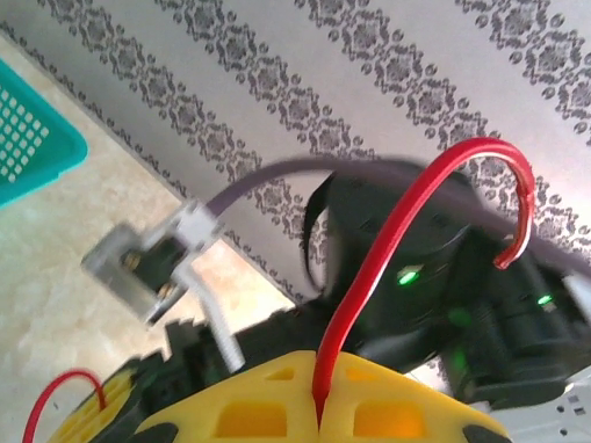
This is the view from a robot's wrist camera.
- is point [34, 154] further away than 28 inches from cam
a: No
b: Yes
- a
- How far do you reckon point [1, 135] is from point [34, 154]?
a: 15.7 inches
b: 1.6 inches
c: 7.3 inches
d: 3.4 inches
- b
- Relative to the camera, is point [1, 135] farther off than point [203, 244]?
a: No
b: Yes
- b
